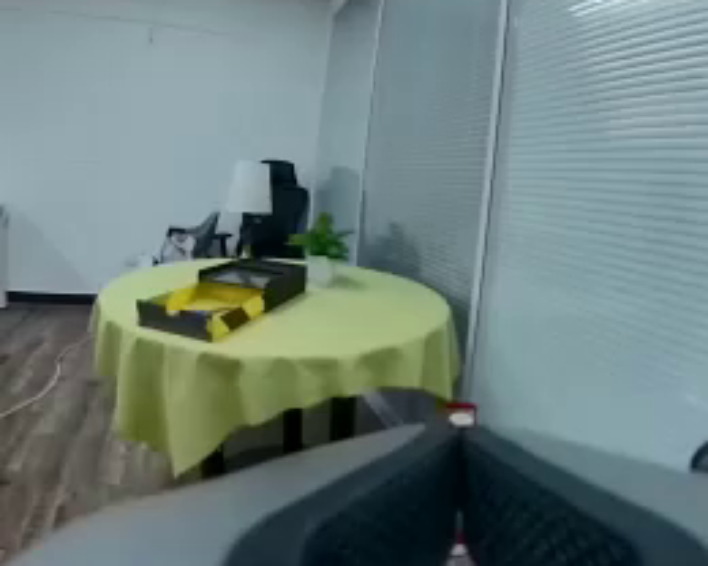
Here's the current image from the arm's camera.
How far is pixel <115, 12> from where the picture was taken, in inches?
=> about 102.7 in
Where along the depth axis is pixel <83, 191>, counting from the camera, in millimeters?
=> about 2889 mm
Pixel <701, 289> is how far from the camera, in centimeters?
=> about 56.5 cm
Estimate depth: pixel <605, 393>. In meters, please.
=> about 0.782 m
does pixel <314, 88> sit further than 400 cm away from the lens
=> no
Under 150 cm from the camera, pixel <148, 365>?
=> yes
